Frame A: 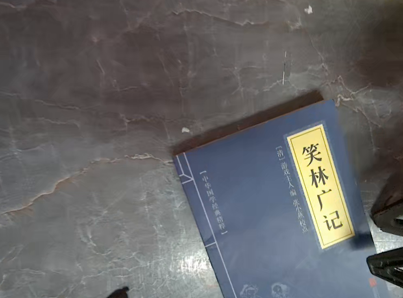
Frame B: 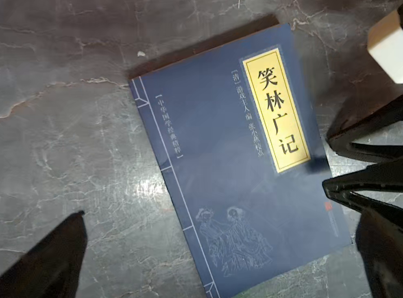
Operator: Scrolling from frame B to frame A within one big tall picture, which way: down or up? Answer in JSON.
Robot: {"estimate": "up"}
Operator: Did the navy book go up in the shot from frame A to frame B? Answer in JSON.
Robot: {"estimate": "yes"}
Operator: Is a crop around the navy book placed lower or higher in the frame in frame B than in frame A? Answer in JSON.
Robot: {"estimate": "higher"}
